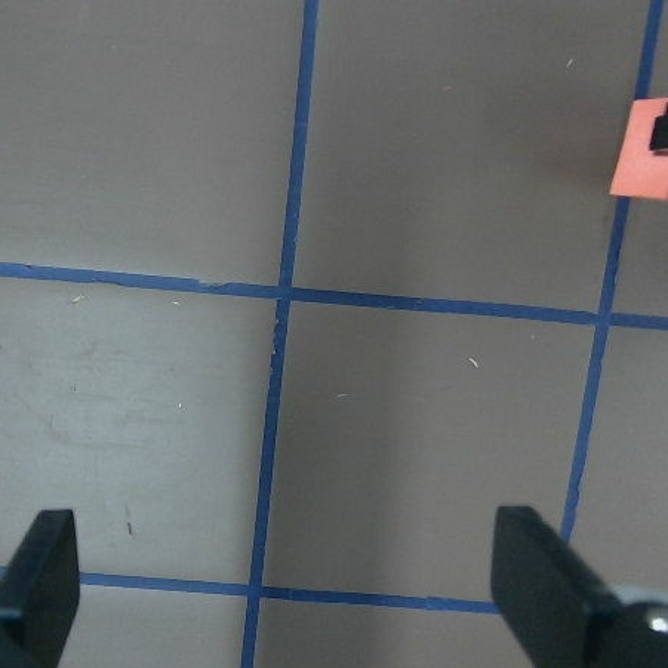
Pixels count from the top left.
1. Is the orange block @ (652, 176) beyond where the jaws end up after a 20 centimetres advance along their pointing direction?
yes
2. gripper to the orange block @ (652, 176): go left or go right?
Right.
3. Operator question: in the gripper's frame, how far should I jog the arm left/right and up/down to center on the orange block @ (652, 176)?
23.9 centimetres right and 9.0 centimetres up.
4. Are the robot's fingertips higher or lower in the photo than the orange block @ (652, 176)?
Lower.
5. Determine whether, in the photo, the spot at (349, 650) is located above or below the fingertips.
Below.
